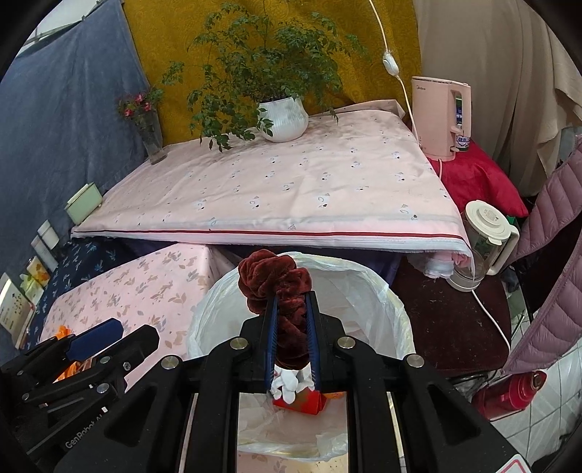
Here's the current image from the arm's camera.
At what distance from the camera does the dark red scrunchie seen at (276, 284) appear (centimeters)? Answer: About 12 centimeters.
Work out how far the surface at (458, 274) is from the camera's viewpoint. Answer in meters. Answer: About 0.48 meters.
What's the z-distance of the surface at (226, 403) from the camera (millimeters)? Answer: About 48 millimeters.
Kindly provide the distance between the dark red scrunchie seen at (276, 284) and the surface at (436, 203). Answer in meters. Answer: About 0.30 meters.
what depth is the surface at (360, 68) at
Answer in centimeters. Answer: About 59 centimeters.
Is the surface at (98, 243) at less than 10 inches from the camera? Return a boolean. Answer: False
